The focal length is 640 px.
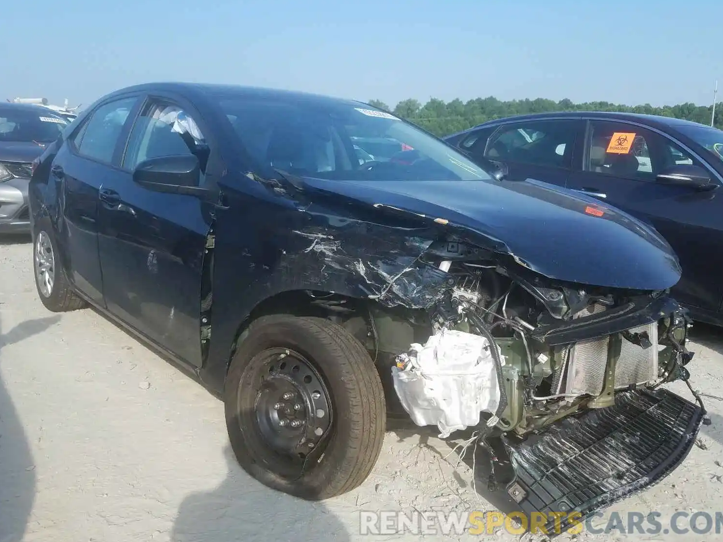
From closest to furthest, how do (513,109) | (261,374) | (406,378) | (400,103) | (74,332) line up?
(406,378) < (261,374) < (74,332) < (513,109) < (400,103)

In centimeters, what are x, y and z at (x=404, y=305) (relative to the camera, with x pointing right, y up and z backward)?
(16, -13, -232)

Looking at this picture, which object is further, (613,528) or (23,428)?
(23,428)

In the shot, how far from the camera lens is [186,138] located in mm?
3162

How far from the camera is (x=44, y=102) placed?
14.5m

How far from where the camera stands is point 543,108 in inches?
513

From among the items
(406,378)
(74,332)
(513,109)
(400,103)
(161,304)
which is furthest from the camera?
(400,103)

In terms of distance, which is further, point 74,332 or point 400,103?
point 400,103

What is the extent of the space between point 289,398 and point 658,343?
5.12 feet

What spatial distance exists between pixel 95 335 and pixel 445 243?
3.10 meters

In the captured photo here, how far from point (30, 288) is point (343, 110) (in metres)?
3.59

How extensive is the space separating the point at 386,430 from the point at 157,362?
1765mm

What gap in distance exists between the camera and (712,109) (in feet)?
39.6

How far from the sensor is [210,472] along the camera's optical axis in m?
2.83

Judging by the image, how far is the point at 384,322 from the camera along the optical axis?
2581mm

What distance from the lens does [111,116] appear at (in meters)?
4.06

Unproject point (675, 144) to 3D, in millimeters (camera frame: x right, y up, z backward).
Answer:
(2311, 935, -4674)

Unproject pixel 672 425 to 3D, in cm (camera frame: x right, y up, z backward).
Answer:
(138, -68, -282)

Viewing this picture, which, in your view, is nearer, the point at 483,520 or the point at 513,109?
the point at 483,520

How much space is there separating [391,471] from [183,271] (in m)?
1.31

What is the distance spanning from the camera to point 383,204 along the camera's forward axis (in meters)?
2.40

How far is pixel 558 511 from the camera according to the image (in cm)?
227

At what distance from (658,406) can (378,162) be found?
178 centimetres
